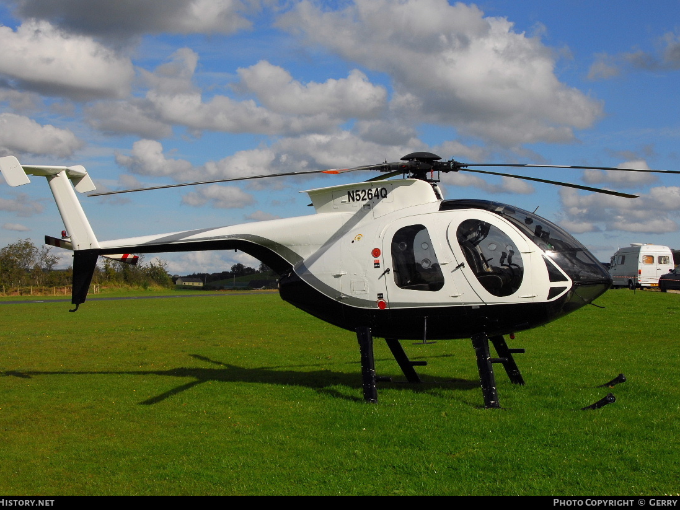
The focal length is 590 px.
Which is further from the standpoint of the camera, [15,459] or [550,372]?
[550,372]

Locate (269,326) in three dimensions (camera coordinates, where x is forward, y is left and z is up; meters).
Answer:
(24.63, 2.92, -2.98)

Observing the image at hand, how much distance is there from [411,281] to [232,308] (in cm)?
2629

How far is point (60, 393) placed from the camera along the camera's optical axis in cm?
1187

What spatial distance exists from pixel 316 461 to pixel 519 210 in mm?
5510

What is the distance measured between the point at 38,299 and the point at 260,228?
150 ft

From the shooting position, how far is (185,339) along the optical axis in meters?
21.1

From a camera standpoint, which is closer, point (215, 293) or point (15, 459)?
point (15, 459)

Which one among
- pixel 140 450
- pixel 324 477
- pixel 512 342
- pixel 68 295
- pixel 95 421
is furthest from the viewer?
pixel 68 295

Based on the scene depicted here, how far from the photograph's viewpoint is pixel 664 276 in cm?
3878

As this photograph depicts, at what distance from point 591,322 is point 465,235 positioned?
1499 cm

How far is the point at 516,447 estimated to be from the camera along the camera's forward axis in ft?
24.4

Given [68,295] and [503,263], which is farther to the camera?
[68,295]

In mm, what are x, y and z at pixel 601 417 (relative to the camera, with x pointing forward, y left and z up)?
(8657, -3842, -2394)

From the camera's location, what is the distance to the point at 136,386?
40.7ft

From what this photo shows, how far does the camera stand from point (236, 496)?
6.20 metres

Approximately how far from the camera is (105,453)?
7.82 m

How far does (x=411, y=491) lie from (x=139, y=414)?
18.4 ft

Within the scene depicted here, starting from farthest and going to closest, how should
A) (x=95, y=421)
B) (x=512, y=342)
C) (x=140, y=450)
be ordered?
1. (x=512, y=342)
2. (x=95, y=421)
3. (x=140, y=450)

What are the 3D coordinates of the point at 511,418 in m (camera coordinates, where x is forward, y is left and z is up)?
(8.74, -2.54, -2.42)

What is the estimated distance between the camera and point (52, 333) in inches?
912

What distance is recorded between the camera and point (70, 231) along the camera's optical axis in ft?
42.7

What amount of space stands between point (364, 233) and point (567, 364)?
6.28m
